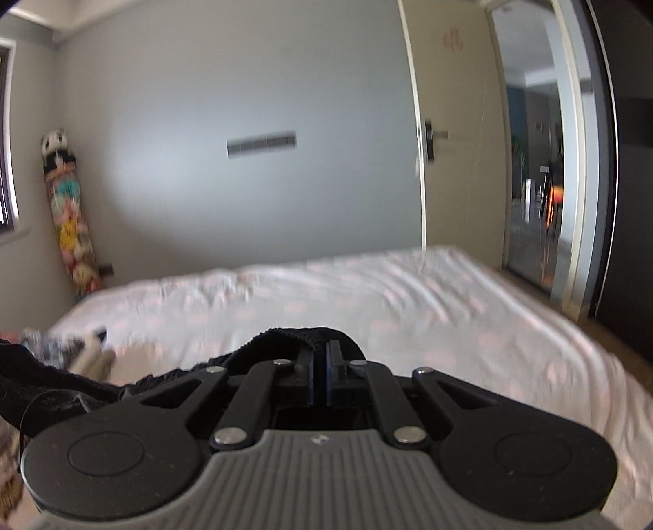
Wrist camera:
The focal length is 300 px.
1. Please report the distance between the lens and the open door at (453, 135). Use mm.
1737 millimetres
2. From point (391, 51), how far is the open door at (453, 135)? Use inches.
28.5 inches
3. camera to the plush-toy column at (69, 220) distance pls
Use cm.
160.5 centimetres
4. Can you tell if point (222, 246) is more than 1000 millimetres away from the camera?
Yes
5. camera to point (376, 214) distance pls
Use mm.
1991 millimetres
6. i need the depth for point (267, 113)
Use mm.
1759 millimetres
